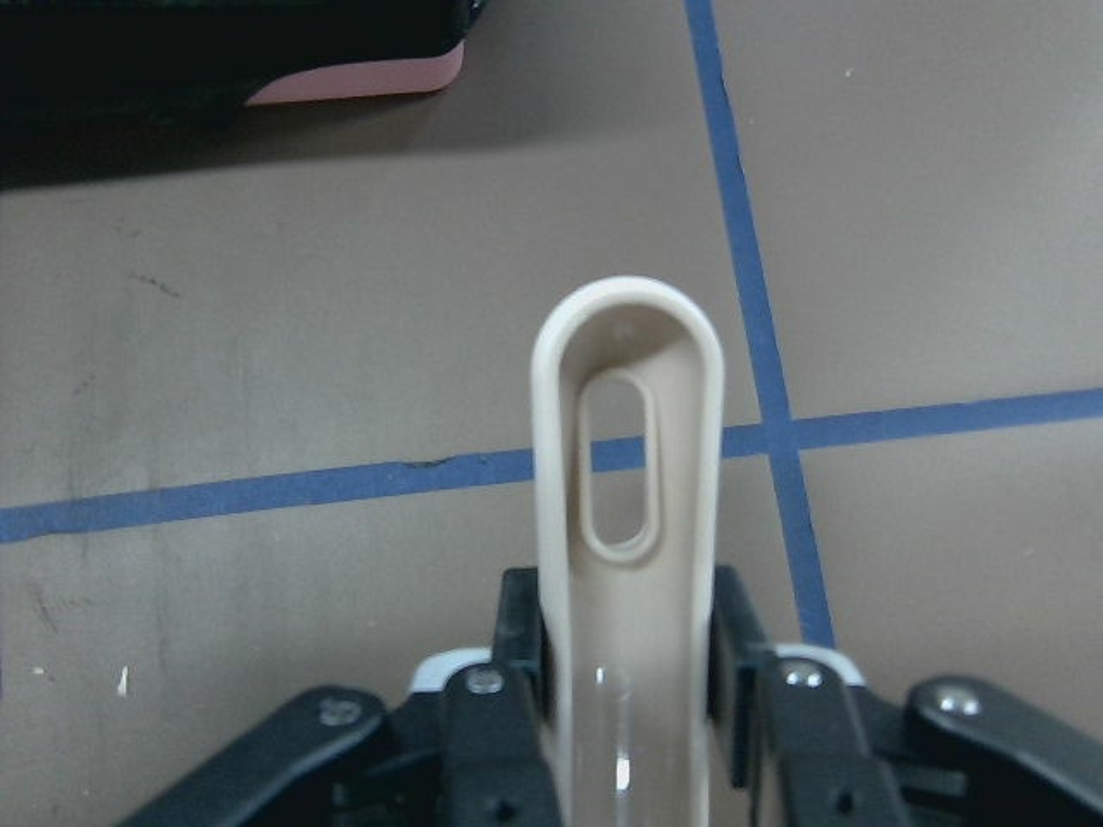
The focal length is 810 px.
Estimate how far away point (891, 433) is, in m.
0.257
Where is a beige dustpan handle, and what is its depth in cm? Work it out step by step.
Pixel: (626, 603)
Endpoints: (538, 551), (712, 551)
Size in pixels = 712 - 538 = 174 px
Physical size ~ 3.0 cm
Depth = focal length * physical size / size in pixels = 810 * 3.0 / 174 = 14.0 cm
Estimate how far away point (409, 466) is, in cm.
24.3
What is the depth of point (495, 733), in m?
0.096
